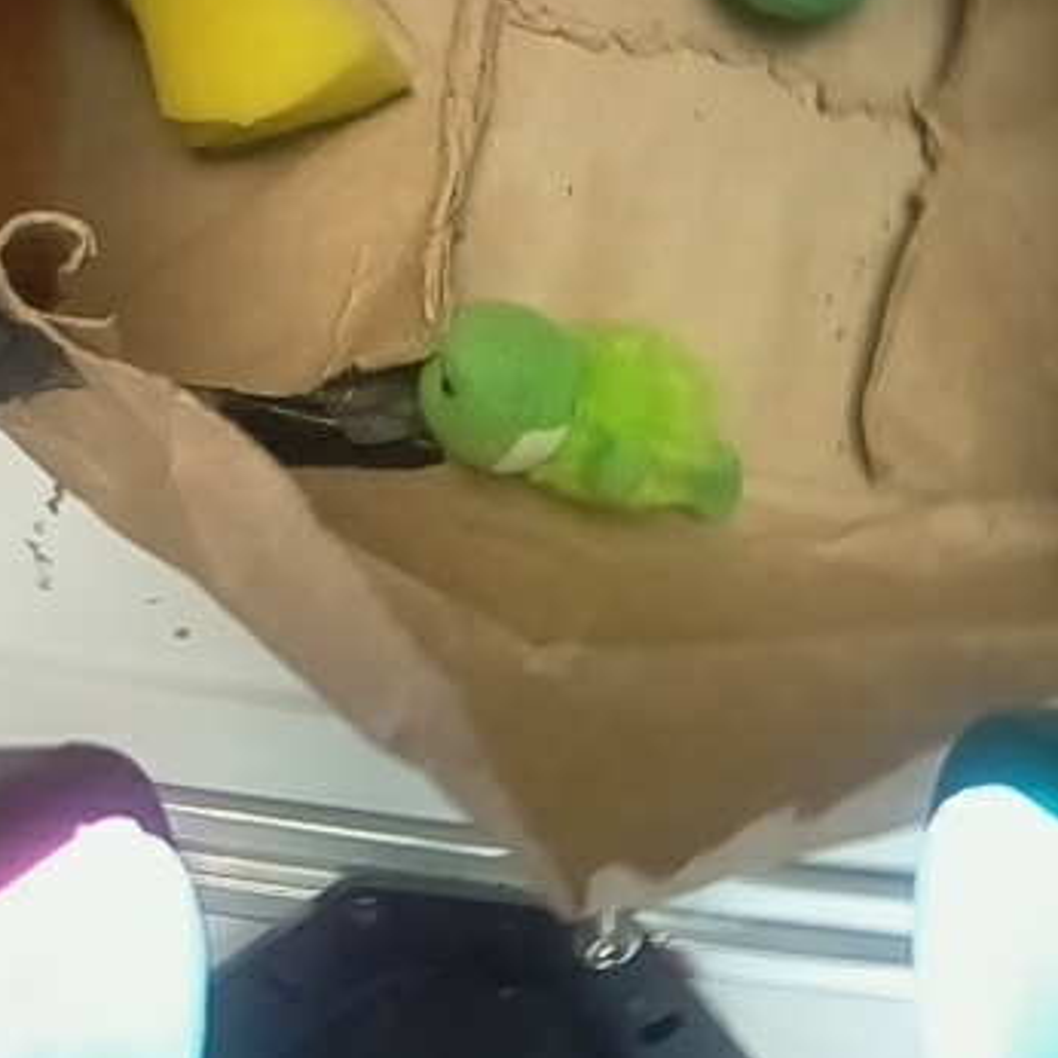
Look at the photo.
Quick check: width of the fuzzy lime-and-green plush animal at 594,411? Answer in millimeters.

36 millimeters.

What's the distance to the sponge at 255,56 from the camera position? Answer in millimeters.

195 millimeters.

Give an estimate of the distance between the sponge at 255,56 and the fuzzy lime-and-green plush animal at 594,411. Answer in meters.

0.097 meters.

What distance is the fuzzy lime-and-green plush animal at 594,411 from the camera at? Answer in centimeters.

20.5 centimeters.

